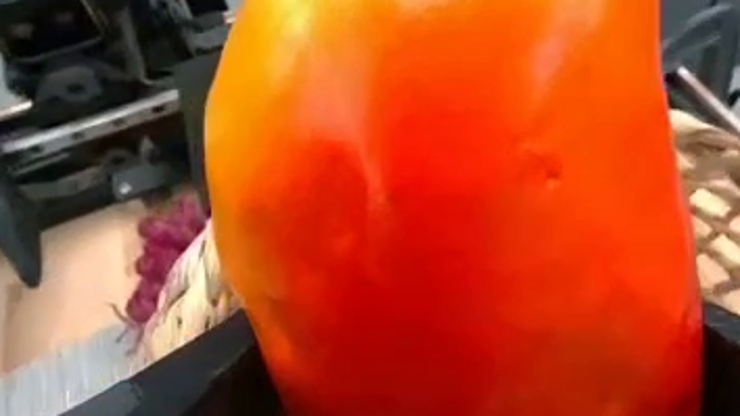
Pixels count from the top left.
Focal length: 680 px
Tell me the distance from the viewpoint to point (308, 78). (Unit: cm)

approximately 7.1 cm

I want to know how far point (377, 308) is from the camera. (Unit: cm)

approximately 7.3 cm

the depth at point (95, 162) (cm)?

approximately 57.9 cm

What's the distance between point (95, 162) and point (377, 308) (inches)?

approximately 21.9 in

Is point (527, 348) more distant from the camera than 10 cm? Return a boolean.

false

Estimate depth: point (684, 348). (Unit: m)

approximately 0.081 m

